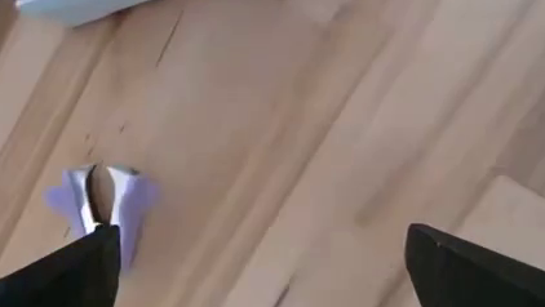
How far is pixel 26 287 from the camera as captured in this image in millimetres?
66

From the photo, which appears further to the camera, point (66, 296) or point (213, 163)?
point (213, 163)

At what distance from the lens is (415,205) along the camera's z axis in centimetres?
19.1

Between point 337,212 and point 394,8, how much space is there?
93mm

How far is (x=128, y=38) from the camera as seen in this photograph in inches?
7.77

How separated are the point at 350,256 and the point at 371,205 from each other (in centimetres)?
2.5

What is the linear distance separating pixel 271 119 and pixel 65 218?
0.375 ft

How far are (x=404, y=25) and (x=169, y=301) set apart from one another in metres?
0.167

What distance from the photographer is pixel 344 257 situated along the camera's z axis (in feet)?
0.632

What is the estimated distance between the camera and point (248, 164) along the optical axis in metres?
0.195

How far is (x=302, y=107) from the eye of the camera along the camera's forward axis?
19.3 cm

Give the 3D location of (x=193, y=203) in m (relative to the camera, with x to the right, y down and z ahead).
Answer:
(-0.038, 0.024, 0.196)

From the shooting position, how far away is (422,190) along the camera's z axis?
0.191m

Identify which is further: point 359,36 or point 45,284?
point 359,36

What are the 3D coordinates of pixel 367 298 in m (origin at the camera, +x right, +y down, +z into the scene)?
(0.043, 0.066, 0.192)

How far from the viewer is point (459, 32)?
189 mm
